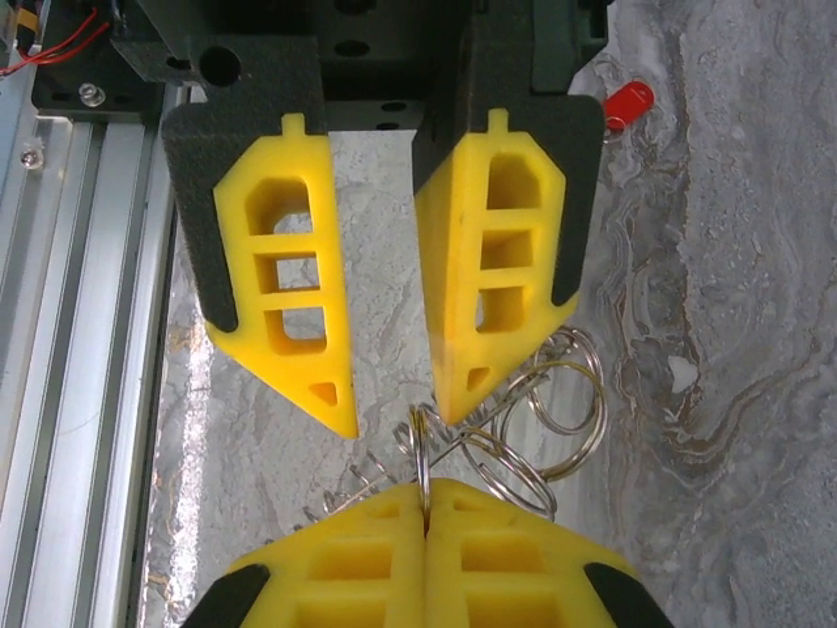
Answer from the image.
<question>Do you know how far the fingertips are from the red key, in centimeters? Leave out the unit.</question>
<answer>33.5</answer>
